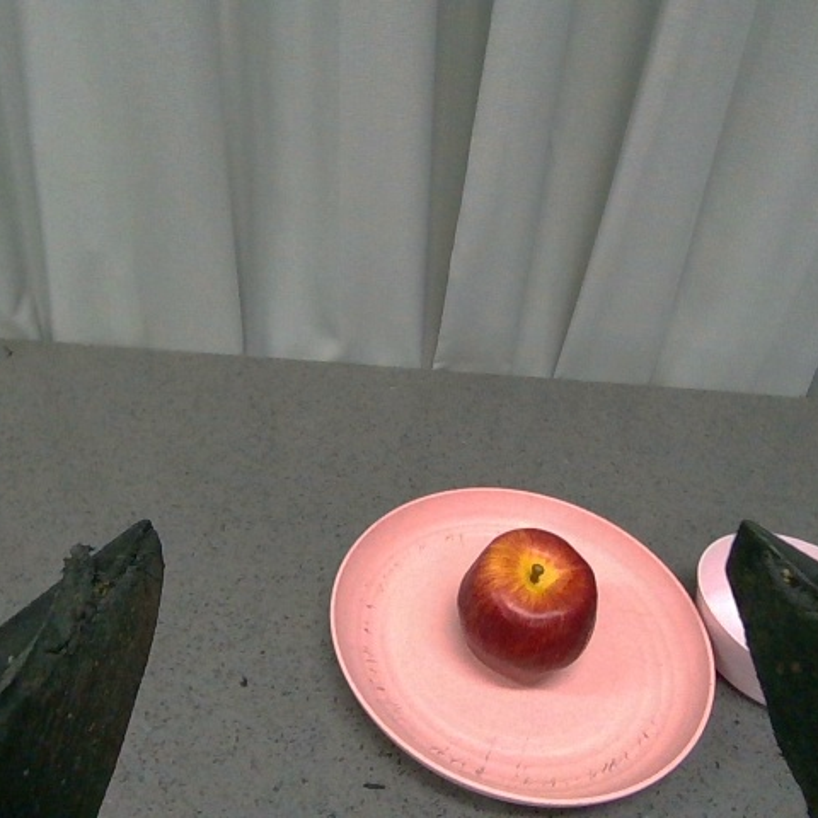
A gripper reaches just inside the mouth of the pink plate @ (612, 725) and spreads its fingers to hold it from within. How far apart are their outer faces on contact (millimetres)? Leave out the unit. 221
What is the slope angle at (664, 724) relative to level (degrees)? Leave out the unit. 30
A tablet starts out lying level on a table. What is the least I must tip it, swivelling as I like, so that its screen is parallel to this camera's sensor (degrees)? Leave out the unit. 58
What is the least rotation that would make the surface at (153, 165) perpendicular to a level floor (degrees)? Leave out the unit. 4
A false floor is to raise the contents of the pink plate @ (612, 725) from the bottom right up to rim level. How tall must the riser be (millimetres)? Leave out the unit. 23
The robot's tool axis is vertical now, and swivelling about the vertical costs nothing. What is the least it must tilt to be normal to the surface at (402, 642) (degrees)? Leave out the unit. 4
